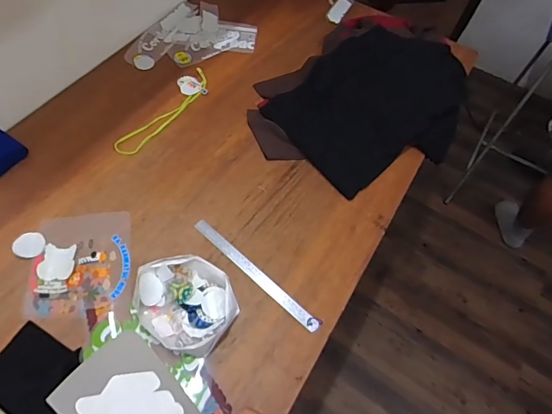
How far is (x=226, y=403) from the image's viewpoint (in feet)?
2.370

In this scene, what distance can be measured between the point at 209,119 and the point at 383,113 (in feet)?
1.517

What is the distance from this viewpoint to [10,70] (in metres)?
0.967

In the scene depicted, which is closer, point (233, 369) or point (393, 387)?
point (233, 369)

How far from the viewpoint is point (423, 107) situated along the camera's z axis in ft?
3.480

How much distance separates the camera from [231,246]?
34.33 inches

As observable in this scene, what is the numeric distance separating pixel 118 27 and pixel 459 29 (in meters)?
2.195

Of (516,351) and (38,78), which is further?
(516,351)

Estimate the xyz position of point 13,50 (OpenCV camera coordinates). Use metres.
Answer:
(-0.651, -0.388, 0.951)

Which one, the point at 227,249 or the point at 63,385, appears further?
the point at 227,249

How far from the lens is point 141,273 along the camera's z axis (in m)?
0.782

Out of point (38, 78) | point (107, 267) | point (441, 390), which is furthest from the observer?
point (441, 390)

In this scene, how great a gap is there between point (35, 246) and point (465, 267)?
1.659 metres

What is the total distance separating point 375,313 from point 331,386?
34.9 centimetres

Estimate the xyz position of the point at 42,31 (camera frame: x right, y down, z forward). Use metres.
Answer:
(-0.596, -0.449, 0.980)

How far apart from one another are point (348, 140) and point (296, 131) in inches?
5.61

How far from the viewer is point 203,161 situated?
0.990m

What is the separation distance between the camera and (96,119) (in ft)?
3.324

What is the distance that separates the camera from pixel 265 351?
30.27 inches

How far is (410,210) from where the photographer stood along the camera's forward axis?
188.1 cm

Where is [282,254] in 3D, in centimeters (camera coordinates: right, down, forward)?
(1.3, 10.1, 87.9)

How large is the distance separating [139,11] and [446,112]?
0.944m

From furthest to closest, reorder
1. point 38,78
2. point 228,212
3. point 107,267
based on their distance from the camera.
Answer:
point 38,78, point 228,212, point 107,267
